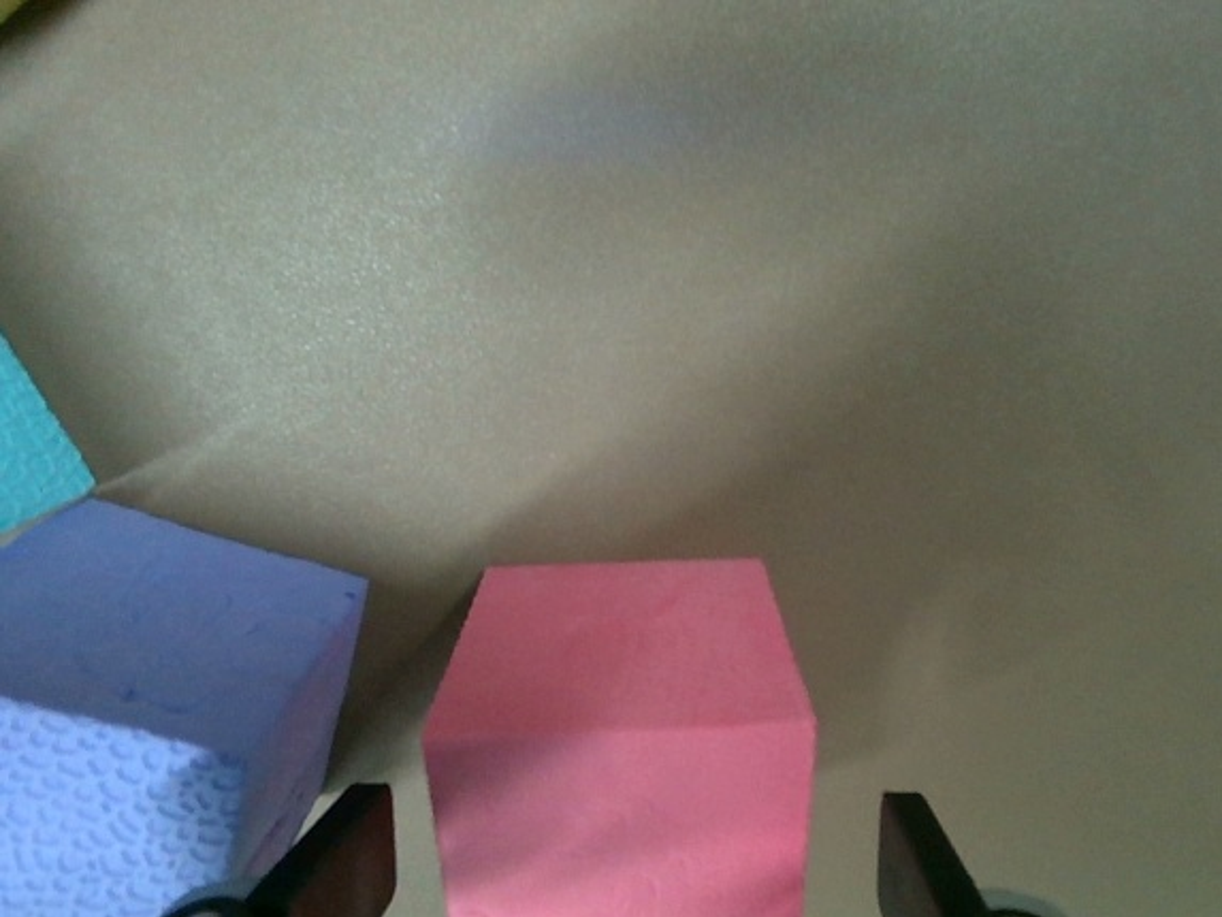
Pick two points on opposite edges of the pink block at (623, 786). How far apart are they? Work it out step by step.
True size ≈ 5.8 cm
Edges: (431, 796), (810, 777)
Size in pixels = √((810 − 431)² + (796 − 777)²) = 379 px
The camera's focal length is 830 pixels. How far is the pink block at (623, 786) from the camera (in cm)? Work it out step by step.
Depth = focal length × true size / size in pixels = 830 × 5.8 / 379 = 12.7 cm
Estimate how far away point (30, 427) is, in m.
0.155
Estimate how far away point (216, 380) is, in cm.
16.0
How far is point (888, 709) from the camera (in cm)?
19.3
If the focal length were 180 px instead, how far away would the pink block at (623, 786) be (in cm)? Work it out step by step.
Depth = focal length × true size / size in pixels = 180 × 5.8 / 379 = 2.8 cm
